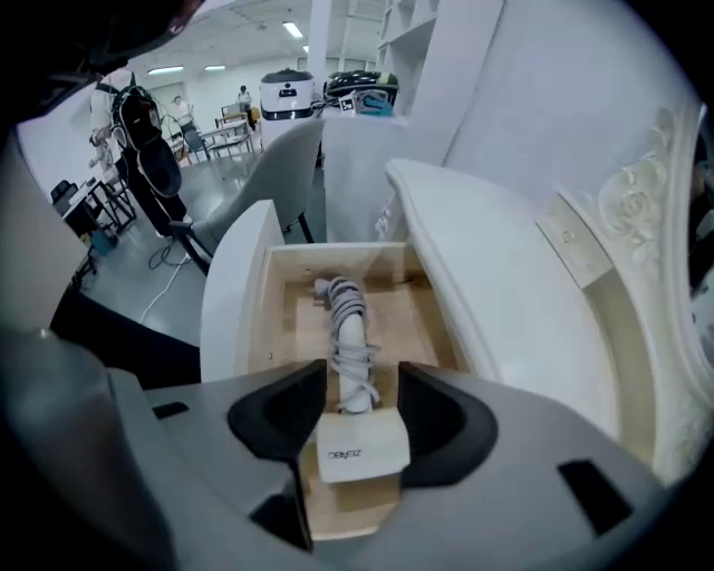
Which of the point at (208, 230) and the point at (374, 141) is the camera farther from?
the point at (374, 141)

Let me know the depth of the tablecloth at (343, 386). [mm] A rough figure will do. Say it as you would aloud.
not visible

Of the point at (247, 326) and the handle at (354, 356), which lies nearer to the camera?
the point at (247, 326)

